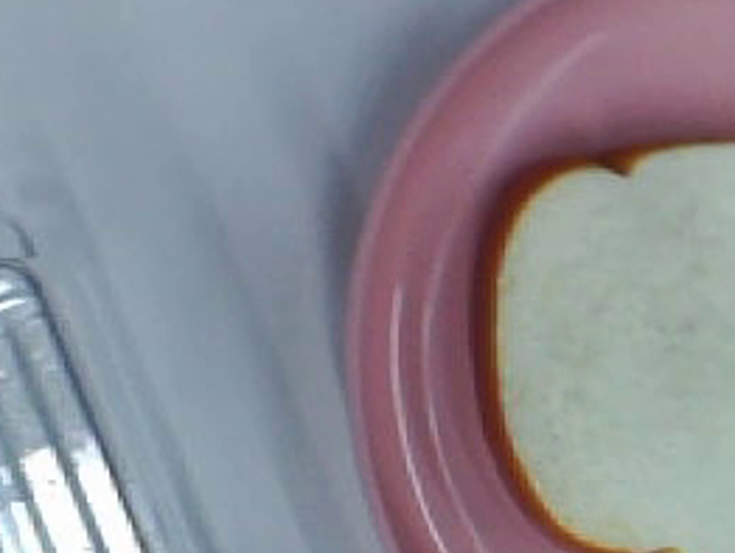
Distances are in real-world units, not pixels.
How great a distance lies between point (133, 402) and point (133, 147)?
0.062 meters

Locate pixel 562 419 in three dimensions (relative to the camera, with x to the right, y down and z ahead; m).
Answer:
(0.044, 0.032, 0.317)

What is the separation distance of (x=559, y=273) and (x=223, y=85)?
0.094 meters

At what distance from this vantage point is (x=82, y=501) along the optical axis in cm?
33.6

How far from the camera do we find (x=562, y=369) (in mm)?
317

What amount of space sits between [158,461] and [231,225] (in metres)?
0.059

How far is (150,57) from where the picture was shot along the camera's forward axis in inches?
13.25

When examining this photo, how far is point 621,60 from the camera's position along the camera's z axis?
1.104 ft

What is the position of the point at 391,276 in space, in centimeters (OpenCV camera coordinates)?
(0.6, 0.0, 33.3)

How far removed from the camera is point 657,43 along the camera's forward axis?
1.105ft

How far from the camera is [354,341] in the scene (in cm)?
32.4

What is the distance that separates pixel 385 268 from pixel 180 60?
0.236 feet

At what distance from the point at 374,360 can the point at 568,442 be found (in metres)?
0.049

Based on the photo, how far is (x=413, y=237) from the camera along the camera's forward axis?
0.333 meters

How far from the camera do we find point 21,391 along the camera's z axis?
1.099ft

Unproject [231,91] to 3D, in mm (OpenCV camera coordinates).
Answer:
(-34, -46, 338)

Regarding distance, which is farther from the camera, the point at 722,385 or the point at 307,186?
the point at 307,186

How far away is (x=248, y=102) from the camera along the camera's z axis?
339 mm

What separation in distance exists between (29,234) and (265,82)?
0.068 meters
